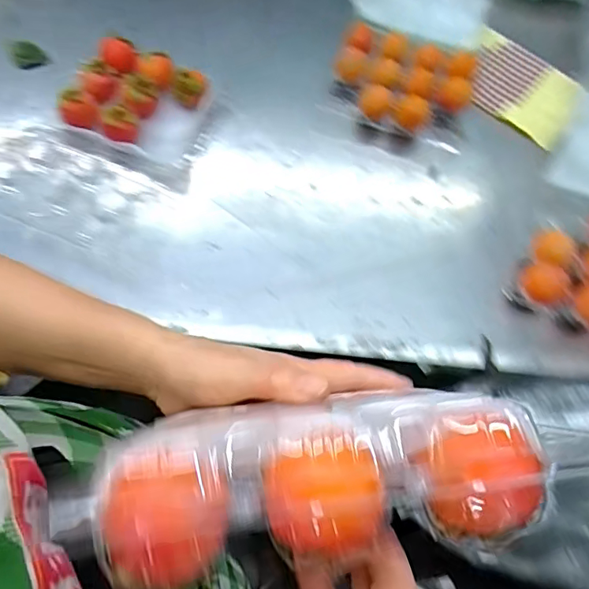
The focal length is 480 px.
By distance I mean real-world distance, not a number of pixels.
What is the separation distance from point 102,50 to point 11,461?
0.583m

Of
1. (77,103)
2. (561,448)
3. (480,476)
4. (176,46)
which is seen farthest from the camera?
(176,46)

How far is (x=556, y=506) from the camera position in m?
0.498

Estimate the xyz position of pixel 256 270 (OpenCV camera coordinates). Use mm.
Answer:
(-45, -29, 559)

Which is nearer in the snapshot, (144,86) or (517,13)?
(144,86)

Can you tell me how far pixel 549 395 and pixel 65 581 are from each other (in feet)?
1.593

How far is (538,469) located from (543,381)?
409 mm

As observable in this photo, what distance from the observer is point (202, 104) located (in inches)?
24.05

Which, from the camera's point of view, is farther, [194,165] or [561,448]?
[194,165]

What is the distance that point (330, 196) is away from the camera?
1.913 ft

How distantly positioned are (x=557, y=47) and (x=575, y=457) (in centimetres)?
64.6

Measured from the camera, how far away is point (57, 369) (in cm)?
29.0

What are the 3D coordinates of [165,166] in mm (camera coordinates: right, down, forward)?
(-158, -157, 583)

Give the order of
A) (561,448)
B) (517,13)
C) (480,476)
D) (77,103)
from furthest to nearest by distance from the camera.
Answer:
(517,13) → (77,103) → (561,448) → (480,476)

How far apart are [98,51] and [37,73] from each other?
0.094 m

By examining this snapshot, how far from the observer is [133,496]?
0.537 feet

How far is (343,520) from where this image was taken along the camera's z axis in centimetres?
17.3

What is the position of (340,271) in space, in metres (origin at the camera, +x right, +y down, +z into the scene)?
(0.054, -0.027, 0.564)

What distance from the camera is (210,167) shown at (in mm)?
614

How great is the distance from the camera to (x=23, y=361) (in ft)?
0.961

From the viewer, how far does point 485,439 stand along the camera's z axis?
169 millimetres

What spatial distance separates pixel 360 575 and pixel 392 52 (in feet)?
1.996

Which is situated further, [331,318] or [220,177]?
[220,177]
